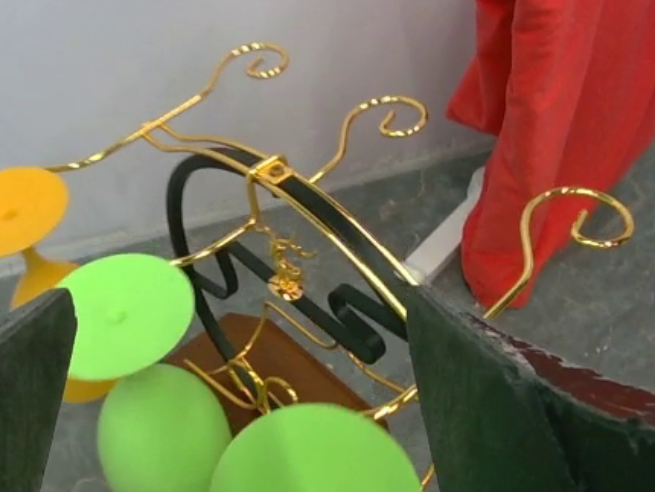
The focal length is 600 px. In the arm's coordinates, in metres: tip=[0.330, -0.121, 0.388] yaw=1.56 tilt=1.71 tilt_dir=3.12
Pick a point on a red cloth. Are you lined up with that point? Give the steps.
Red cloth: at (588, 11)
Spot straight below the gripper: (264, 472)
Offset right in the image ≈ 0.233 m
Offset up in the image ≈ 0.295 m
Image right, in the arm's axes = (cos(yaw), sin(yaw)) = (cos(1.56), sin(1.56)) = (0.011, 1.000)
Image up, in the arm's axes = (-sin(yaw), cos(yaw)) = (-1.000, 0.011)
Move = offset right * image right + offset up * image up = 0.233 * (0.011, 1.000) + 0.295 * (-1.000, 0.011) = (-0.292, 0.236) m
Target = tip + move = (0.330, -0.121) + (-0.292, 0.236) = (0.038, 0.115) m
Length of the move = sqrt((-0.292)^2 + 0.236^2) = 0.375 m
Lined up (within 0.02 m)? 0.375 >= 0.02, so no
